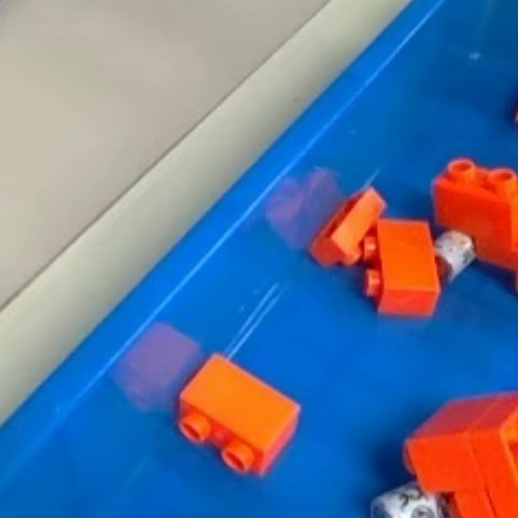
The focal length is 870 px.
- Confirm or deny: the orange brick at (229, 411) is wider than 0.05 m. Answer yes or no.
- no
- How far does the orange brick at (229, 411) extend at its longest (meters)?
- 0.031 m
